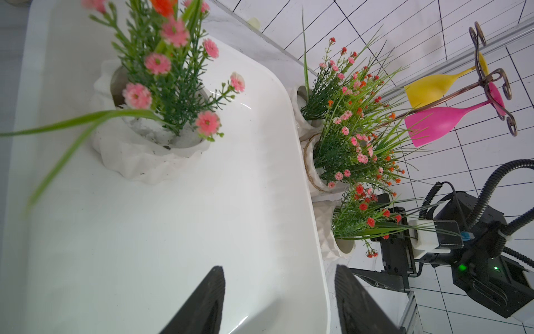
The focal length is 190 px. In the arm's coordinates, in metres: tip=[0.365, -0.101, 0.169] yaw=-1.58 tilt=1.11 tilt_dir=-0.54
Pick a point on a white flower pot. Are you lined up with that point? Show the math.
White flower pot: at (145, 161)
Spot straight below the gripper: (174, 264)
Offset right in the picture ≈ -0.055 m
Offset up in the picture ≈ 0.070 m
Picture right, in the arm's axes = (cos(yaw), sin(yaw)) = (cos(-1.58), sin(-1.58)) = (-0.009, -1.000)
Picture up, in the arm's axes = (-sin(yaw), cos(yaw)) = (1.000, -0.009)
Move = offset right · picture right + offset up · picture up = -0.055 · (-0.009, -1.000) + 0.070 · (1.000, -0.009) = (0.070, 0.054) m
Goal = tip + move = (0.365, -0.101) + (0.070, 0.054) = (0.435, -0.047) m
Length of the move = √(0.070² + 0.054²) = 0.088 m
Lined up (within 0.02 m)? 0.088 ≥ 0.02, so no
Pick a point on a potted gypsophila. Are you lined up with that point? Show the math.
Potted gypsophila: at (165, 52)
Spot straight below the gripper: (174, 264)
Offset right in the picture ≈ -0.070 m
Offset up in the picture ≈ 0.088 m
Picture right, in the arm's axes = (cos(yaw), sin(yaw)) = (cos(-1.58), sin(-1.58)) = (-0.009, -1.000)
Picture up, in the arm's axes = (-sin(yaw), cos(yaw)) = (1.000, -0.009)
Move = offset right · picture right + offset up · picture up = -0.070 · (-0.009, -1.000) + 0.088 · (1.000, -0.009) = (0.089, 0.069) m
Goal = tip + move = (0.365, -0.101) + (0.089, 0.069) = (0.454, -0.032) m
Length of the move = √(0.089² + 0.069²) = 0.113 m
Lined up (within 0.02 m)? 0.113 ≥ 0.02, so no
